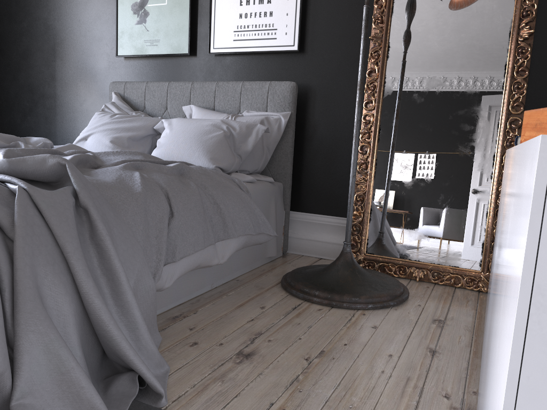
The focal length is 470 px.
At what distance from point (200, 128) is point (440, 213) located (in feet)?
5.50

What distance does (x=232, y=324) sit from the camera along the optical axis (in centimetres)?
223

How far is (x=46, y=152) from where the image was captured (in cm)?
266

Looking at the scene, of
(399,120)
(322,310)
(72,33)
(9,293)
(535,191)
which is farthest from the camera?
(72,33)

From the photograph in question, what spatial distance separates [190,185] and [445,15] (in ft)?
6.46

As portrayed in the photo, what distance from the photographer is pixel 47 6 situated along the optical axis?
4557mm

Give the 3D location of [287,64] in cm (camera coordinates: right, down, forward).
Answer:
(11, -113, 358)

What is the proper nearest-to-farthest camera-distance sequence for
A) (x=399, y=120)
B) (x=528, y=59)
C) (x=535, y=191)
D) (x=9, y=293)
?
(x=535, y=191) → (x=9, y=293) → (x=528, y=59) → (x=399, y=120)

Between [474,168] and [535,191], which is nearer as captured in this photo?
[535,191]

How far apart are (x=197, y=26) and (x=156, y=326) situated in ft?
9.08

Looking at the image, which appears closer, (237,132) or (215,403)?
(215,403)

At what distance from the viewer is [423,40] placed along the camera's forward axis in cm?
308

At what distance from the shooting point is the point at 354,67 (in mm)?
3364

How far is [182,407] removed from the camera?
1.53 meters

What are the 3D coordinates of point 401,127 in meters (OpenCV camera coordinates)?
(0.85, -0.58, 3.15)

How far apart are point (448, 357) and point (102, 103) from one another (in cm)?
372

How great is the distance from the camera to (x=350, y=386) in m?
1.72

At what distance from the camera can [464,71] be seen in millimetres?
2980

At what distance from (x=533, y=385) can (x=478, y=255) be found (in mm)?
2771

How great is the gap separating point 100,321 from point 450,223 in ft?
7.56

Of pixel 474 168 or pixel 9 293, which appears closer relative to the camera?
pixel 9 293

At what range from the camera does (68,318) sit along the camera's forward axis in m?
1.43

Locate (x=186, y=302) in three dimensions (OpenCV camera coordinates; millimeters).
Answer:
(-457, 464, 2480)
